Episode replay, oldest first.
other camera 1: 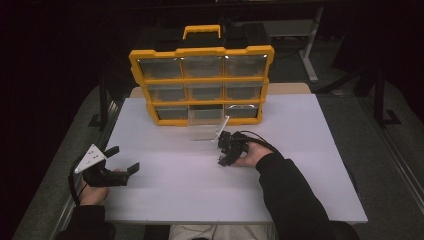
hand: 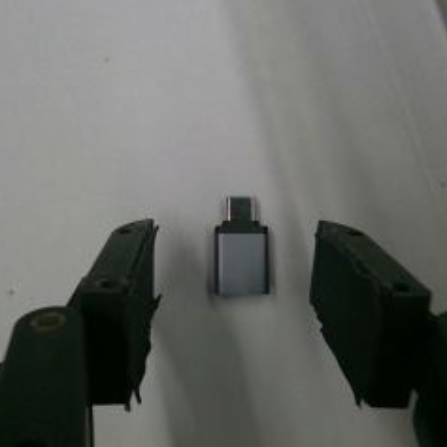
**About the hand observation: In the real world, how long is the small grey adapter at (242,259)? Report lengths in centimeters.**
3

